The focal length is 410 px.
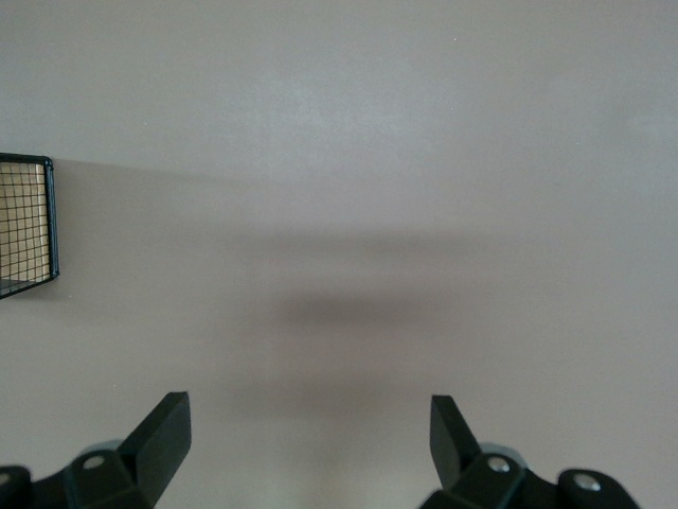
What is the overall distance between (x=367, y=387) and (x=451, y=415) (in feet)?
1.532

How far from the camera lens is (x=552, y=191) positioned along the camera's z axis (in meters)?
0.525

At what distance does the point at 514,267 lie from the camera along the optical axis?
1.785 ft

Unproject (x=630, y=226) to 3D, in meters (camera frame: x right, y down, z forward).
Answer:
(0.380, -0.039, 0.534)

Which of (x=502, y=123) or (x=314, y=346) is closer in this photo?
(x=502, y=123)

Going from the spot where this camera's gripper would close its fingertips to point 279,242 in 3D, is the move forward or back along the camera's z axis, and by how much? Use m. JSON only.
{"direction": "forward", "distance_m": 0.372}

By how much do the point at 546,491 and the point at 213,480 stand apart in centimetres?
62.4

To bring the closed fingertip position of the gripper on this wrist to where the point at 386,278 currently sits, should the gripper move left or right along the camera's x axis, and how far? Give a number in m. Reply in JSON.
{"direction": "right", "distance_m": 0.070}

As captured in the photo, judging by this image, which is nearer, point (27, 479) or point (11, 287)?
point (27, 479)

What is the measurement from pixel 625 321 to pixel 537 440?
0.210 metres

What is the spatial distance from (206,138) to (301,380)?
0.346 meters

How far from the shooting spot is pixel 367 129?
510 millimetres

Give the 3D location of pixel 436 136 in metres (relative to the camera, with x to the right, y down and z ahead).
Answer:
(0.119, -0.150, 0.511)

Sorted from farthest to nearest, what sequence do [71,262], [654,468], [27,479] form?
[654,468], [71,262], [27,479]

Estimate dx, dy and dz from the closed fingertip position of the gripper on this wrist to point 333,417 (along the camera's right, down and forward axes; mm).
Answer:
(-1, 171, 422)

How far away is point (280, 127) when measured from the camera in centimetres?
50.9

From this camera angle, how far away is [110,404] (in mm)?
581

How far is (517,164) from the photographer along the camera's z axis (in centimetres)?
51.8

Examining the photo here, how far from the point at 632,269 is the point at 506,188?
0.686 ft

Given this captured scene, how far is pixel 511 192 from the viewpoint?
52.5 centimetres

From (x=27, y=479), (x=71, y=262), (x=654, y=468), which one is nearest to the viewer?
(x=27, y=479)

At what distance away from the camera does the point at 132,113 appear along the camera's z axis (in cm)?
50.5

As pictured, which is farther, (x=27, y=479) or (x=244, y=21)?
(x=244, y=21)

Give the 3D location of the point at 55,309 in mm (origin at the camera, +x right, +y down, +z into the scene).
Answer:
(-390, 72, 554)

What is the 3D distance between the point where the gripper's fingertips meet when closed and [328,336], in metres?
0.401

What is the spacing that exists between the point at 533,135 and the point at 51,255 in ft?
2.093

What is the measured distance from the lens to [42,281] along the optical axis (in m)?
0.528
